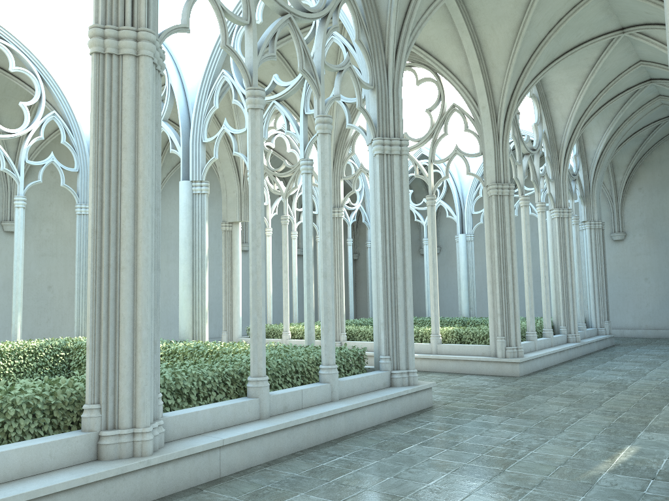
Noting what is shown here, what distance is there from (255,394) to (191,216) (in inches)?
236

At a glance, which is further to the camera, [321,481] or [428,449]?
[428,449]

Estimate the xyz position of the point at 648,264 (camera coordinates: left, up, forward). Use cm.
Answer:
(-1197, -54, 2210)

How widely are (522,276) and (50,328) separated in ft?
60.1

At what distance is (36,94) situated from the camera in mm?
13184

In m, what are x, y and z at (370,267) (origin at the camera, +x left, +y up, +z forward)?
(-1.49, -0.68, 23.76)

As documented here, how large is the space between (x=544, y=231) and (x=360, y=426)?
9.63 meters

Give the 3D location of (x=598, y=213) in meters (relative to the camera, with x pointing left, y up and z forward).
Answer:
(-8.72, 1.22, 19.12)

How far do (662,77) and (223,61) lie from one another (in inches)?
485

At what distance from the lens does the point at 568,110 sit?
1568 cm

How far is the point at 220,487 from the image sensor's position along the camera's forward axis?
5.09 m

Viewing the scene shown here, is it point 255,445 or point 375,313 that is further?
point 375,313

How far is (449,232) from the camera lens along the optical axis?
27.2m

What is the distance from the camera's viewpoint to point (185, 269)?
11330 mm

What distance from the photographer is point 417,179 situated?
26.8m

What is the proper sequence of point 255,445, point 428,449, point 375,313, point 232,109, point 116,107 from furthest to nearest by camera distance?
point 232,109
point 375,313
point 428,449
point 255,445
point 116,107

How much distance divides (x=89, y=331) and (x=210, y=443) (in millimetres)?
1472

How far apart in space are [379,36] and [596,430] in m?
6.28

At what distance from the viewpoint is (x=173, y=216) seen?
21.1 metres

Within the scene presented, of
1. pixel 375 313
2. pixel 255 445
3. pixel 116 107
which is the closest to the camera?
pixel 116 107

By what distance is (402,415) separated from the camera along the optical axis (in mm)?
8050

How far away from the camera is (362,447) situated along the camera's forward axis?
6395 millimetres
